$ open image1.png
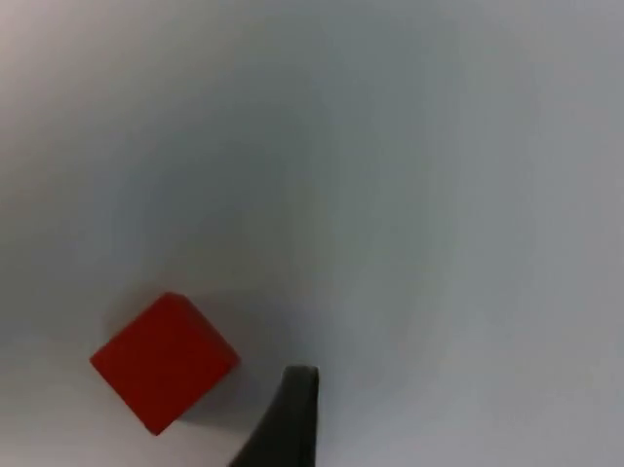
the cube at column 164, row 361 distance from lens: 11 inches
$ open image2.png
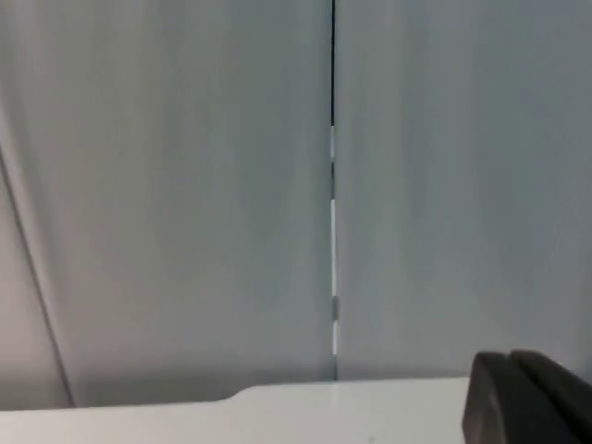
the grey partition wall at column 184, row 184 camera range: 28 inches
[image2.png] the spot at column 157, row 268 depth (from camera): 30 inches
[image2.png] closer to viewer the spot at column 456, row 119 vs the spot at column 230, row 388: The spot at column 456, row 119
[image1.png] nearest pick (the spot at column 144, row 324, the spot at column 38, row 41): The spot at column 144, row 324
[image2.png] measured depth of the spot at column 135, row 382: 34 inches
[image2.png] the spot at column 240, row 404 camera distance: 31 inches
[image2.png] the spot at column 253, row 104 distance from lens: 26 inches
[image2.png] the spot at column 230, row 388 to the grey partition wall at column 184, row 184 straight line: 13 inches
